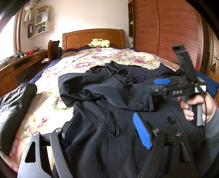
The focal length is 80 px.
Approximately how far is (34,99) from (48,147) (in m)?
0.283

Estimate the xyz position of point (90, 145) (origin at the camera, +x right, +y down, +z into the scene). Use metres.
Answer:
(-0.034, 0.106, 0.143)

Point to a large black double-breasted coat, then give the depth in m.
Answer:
(109, 144), 0.145 m

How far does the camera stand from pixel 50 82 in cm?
43.2

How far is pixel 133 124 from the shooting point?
7.23 inches

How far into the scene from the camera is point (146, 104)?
218mm

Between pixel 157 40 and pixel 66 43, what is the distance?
177.6 centimetres

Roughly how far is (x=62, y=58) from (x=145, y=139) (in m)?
1.439

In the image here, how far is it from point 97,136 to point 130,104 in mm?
123

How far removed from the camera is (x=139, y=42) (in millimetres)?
1389

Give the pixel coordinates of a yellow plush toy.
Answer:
(99, 42)

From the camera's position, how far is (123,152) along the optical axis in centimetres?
12.7

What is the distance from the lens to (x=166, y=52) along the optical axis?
85.7 centimetres

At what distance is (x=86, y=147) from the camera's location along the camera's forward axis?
0.137 meters

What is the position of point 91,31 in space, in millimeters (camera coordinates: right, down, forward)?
(-358, -1340, 1505)

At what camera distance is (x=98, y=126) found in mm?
187

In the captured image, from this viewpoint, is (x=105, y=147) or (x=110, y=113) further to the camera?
(x=110, y=113)

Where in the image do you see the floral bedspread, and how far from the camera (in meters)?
[84, 63], 0.721 meters

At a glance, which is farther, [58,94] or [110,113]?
[58,94]

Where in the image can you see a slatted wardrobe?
(171, 31)

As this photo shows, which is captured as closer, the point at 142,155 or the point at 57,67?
the point at 142,155
